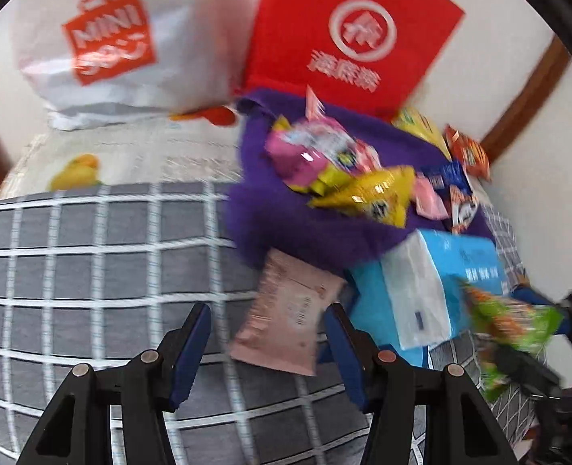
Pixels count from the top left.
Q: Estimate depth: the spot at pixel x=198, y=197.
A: Estimated at 181 millimetres.
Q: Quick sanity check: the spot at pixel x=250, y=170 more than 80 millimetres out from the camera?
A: yes
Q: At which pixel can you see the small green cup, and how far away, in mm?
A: I can't answer that: there isn't a small green cup in the photo.
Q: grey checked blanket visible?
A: yes
